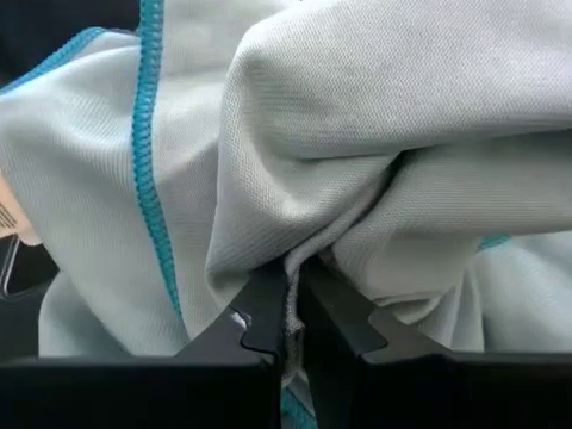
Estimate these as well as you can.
Input: Now determine: point <344, 335> or point <378, 271>, which is farther from the camera?
Output: point <378, 271>
Input: At what distance from the camera does point <243, 318> appear?
Output: about 6.9 cm
Input: How much deeper does point <58, 41> sit in the image than point <253, 298>?
Output: about 26.7 cm
Input: What distance separates point <333, 126> from the camera?
Output: about 9.2 cm
Input: What is the depth value of point <323, 364>?
Output: about 7.7 cm
Input: what's the real distance point <344, 335> to point <333, 126>
Output: about 4.9 cm
Input: What's the as-the-crow-flies distance from point <58, 41> to point <253, 298>?
Output: about 38.1 cm
